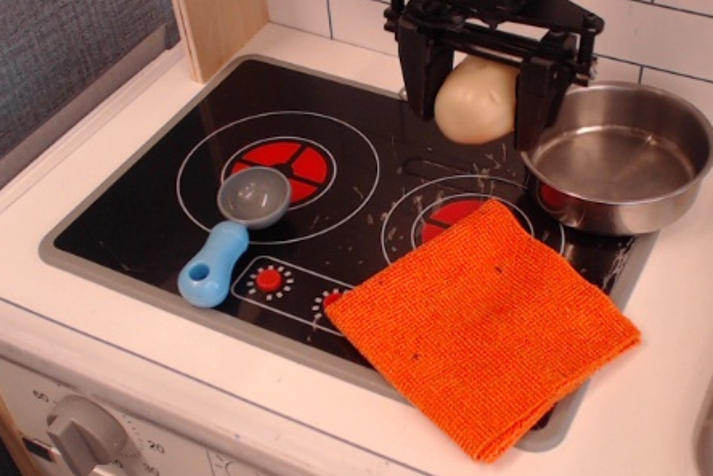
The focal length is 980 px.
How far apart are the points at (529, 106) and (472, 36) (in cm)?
4.0
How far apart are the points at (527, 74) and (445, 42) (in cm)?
4.6
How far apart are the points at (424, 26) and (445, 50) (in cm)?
2.7
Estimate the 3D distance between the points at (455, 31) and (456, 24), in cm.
0.5
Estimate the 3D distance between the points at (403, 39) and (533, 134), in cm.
7.2
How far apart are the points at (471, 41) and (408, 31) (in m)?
0.028
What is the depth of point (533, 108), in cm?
42.4
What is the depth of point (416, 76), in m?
0.445
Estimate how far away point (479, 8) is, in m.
0.409
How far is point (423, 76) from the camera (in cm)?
44.4
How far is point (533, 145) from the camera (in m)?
0.440
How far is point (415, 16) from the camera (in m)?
0.431
